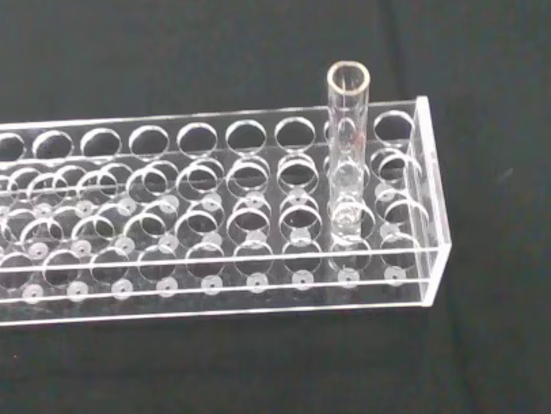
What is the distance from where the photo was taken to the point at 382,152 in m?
0.409

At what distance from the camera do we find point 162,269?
439 millimetres

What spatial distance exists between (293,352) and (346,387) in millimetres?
31

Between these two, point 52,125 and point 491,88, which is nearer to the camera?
point 52,125

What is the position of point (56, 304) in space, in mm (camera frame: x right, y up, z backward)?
(-115, -51, -434)

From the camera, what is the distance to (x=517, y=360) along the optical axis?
415 millimetres

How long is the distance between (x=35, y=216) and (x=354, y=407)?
0.188 metres

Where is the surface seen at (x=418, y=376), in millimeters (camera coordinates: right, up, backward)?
(69, -82, -412)

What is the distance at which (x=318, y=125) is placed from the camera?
40.5 centimetres

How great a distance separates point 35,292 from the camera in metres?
0.435

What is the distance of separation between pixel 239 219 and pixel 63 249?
9.6 cm

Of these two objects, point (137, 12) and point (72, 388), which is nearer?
point (72, 388)

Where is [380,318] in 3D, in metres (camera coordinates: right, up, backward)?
(0.053, -0.056, -0.426)

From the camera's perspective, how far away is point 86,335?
42.8 cm

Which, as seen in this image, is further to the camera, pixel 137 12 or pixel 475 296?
pixel 137 12

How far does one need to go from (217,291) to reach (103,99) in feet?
0.485

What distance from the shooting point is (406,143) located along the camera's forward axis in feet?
1.338

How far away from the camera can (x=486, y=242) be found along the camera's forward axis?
44.4 centimetres

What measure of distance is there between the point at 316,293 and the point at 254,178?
0.239 ft

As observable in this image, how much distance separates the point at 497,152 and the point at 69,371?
25.9 centimetres

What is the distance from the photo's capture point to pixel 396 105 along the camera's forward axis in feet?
1.317
